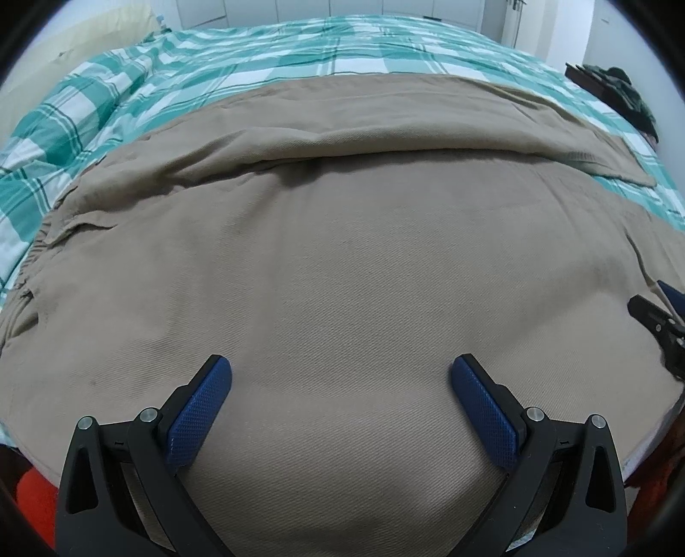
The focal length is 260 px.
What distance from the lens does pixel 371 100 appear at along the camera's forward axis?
209mm

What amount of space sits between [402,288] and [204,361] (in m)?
0.089

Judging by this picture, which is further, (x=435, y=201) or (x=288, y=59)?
(x=288, y=59)

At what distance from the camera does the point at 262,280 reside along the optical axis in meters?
0.112

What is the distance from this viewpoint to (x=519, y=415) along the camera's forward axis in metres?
0.060

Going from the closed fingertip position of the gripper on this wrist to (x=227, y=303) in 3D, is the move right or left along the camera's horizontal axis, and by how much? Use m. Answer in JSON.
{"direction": "left", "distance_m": 0.049}

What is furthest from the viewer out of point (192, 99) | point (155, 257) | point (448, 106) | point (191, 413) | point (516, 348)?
point (192, 99)

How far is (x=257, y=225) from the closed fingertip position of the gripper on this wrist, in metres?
0.078

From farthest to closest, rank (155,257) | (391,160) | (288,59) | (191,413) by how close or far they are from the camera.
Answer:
(288,59) > (391,160) > (155,257) > (191,413)

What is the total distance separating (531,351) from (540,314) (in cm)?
1.8

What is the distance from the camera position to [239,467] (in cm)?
7.1

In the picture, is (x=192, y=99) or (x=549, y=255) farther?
(x=192, y=99)

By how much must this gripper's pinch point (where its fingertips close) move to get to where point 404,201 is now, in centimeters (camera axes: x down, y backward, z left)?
(-7.9, -0.5, -3.6)

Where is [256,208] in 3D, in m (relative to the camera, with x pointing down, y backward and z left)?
(-0.042, -0.138, 0.046)

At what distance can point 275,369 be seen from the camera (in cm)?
9.7

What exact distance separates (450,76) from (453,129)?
20.0 cm

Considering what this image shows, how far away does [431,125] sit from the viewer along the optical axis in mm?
154

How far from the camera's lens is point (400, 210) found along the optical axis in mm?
131

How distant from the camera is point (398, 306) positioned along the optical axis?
10.5 cm

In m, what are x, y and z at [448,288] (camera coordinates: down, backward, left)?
(0.002, -0.106, -0.046)

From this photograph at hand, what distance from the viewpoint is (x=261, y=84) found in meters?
0.269

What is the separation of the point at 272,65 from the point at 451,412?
0.494 metres

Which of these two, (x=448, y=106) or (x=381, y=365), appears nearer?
(x=381, y=365)

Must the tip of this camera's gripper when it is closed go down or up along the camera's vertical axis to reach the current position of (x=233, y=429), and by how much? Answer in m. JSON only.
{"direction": "down", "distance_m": 0.019}

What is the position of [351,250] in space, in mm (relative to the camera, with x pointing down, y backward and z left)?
(-15, -118, -6)

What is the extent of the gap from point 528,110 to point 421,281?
1.092 ft

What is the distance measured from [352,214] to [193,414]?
4.44 inches
